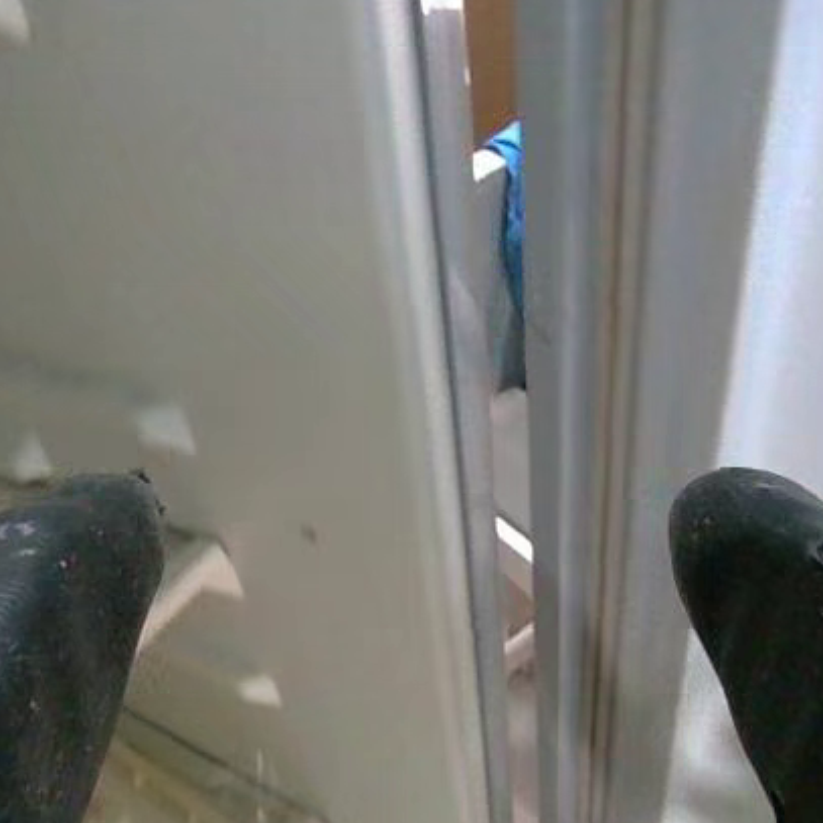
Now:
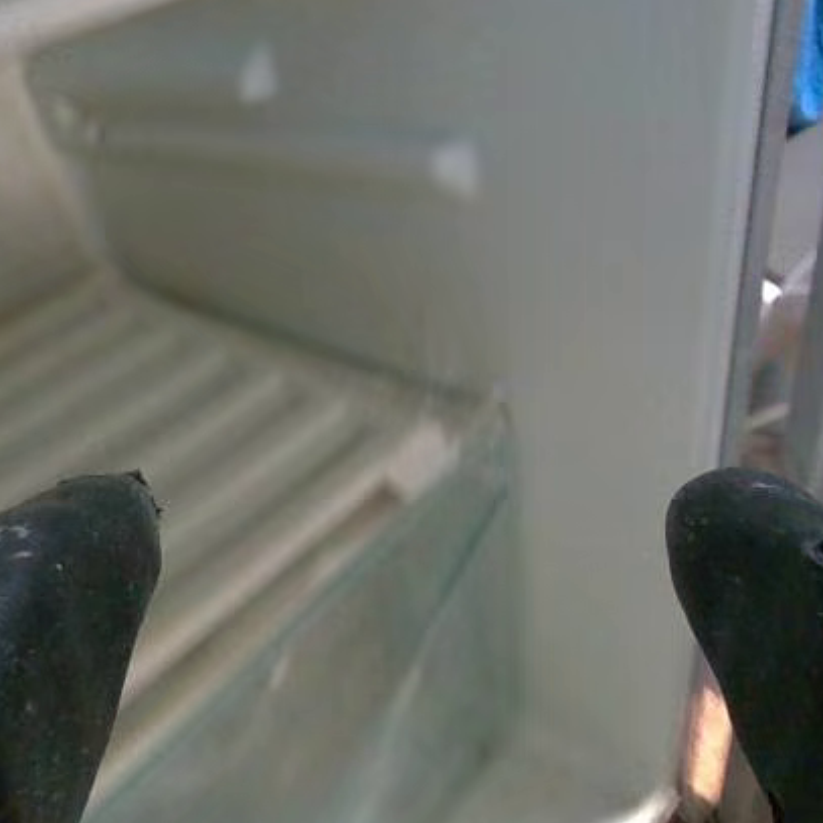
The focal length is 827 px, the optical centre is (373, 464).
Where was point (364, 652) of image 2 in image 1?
out of view
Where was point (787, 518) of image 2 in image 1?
on the gripper
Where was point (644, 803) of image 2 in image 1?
out of view
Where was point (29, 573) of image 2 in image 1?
on the gripper
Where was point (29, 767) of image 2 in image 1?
on the gripper
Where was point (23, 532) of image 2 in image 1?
on the gripper
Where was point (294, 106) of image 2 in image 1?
hidden
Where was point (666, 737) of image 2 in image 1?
out of view
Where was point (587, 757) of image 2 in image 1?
out of view
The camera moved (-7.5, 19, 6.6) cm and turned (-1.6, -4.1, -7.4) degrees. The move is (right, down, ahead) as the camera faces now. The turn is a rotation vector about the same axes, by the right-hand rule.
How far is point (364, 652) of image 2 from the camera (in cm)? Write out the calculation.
Match in image 1: out of view, so can't triangulate
Depth by eye ~ 29.5 cm
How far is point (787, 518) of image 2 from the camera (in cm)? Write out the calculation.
Match in image 1: it moves with the camera, so can't triangulate
Depth by eye ~ 8.1 cm
